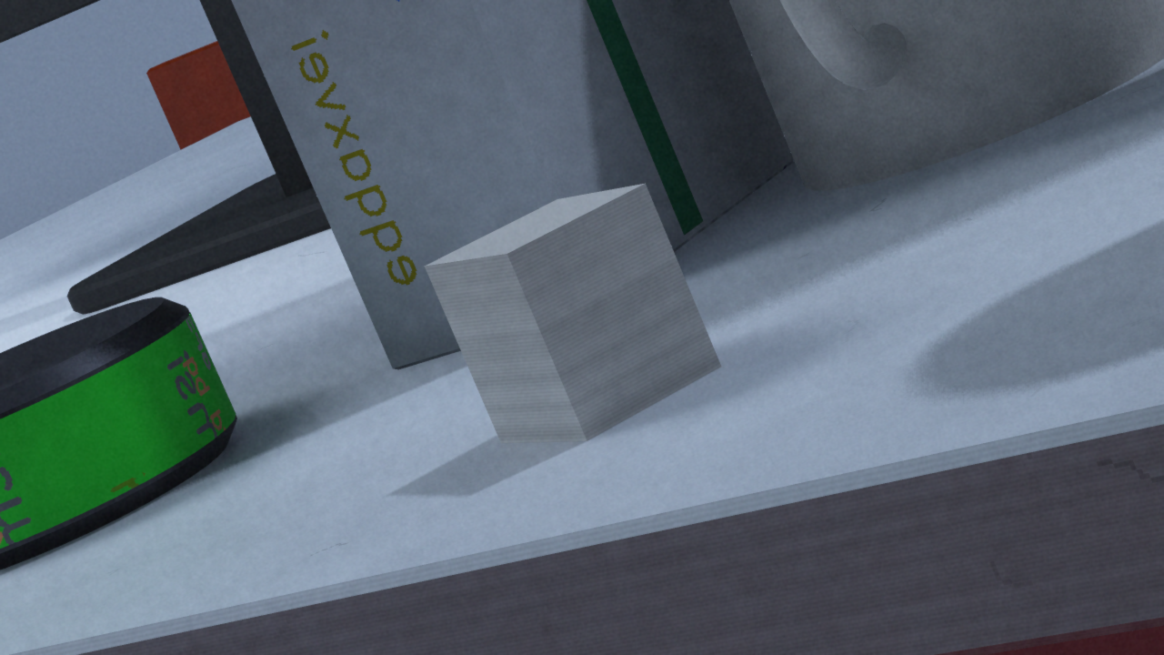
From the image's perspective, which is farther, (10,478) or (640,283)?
(10,478)

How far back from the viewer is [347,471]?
544 mm

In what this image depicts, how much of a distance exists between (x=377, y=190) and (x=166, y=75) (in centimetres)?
324.1

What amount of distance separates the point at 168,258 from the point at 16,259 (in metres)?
0.466

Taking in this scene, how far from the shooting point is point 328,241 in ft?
3.096

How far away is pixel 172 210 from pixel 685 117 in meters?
0.729

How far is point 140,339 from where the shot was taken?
0.603 meters

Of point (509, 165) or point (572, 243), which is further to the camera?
point (509, 165)

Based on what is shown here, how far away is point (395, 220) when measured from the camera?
620 mm

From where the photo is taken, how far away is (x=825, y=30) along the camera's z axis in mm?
573

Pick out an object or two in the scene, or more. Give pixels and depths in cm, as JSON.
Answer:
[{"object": "block", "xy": [574, 317], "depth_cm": 48.3}]

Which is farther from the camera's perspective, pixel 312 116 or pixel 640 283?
pixel 312 116

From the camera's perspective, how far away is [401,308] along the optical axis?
24.70 inches

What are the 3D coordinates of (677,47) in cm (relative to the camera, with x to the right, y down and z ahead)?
(2.2, -6.5, 65.8)

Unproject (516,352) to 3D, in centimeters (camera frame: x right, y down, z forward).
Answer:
(-1.1, 0.4, 49.0)

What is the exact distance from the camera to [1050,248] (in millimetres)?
480

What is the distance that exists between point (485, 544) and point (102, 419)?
17.4 centimetres

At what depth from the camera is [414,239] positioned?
2.032 ft
